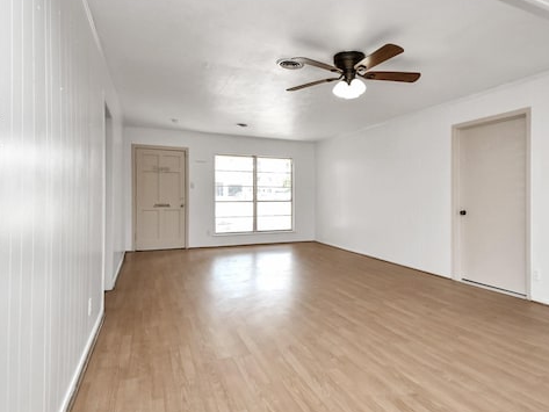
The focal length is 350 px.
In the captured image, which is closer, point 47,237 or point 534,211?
point 47,237

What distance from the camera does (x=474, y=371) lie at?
2.22m

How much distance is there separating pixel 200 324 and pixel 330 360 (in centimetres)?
130

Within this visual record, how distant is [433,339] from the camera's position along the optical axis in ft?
9.02

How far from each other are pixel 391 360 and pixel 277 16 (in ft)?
8.55

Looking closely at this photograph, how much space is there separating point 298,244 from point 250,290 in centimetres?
383

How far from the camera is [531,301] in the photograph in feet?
11.7

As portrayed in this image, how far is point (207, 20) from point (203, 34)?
0.24 m

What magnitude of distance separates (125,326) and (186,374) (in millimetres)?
1129

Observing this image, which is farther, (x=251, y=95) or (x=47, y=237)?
(x=251, y=95)

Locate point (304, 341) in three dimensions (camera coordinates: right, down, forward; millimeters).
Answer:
(252, 1074, 2795)

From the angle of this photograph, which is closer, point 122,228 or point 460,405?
point 460,405

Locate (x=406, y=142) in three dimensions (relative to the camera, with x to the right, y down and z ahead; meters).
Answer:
(2.15, -1.03, 5.39)

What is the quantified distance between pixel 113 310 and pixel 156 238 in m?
3.71

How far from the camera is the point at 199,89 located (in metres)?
4.37

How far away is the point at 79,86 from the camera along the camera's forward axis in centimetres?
230

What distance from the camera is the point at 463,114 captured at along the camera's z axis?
4.35m

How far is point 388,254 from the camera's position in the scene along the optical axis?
5.87m

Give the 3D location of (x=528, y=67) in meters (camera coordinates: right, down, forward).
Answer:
(2.60, -1.41, 3.25)

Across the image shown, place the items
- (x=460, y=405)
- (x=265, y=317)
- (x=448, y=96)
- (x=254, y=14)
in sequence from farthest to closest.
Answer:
1. (x=448, y=96)
2. (x=265, y=317)
3. (x=254, y=14)
4. (x=460, y=405)

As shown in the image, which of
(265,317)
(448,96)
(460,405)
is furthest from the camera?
(448,96)

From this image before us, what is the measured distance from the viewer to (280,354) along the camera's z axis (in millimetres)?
2601

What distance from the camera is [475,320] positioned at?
3107 mm
